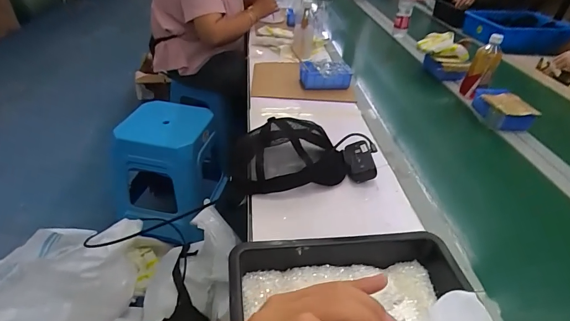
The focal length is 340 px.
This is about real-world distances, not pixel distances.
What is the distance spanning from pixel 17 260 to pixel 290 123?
68.1 centimetres

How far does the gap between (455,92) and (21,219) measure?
1.49 metres

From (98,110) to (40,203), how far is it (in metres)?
0.38

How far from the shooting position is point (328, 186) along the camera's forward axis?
65.0cm

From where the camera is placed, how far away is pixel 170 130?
4.053ft

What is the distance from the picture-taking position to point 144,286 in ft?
4.07

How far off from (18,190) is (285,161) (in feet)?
3.37

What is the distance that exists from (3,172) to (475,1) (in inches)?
85.93

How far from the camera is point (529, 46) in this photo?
4.821ft

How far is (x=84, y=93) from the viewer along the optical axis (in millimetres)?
1148

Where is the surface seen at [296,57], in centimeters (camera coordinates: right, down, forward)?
(3.9, -35.3, 117.1)

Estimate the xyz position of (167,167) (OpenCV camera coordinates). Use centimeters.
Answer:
(-40.1, 2.4, 117.3)

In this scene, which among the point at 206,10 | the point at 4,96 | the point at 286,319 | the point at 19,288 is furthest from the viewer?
the point at 206,10

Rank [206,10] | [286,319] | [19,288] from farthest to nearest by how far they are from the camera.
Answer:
[206,10] → [19,288] → [286,319]

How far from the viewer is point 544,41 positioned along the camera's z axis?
146.1 centimetres

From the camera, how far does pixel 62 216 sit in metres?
1.20

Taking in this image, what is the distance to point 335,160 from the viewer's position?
682 mm

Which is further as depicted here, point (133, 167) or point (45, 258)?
point (133, 167)

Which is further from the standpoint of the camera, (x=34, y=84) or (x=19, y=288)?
(x=34, y=84)

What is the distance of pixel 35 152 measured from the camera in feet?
3.78

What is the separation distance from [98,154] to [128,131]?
0.14 m

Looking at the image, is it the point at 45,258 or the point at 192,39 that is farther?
the point at 192,39

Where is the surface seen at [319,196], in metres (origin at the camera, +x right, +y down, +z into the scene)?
(0.064, 0.067, 0.640)
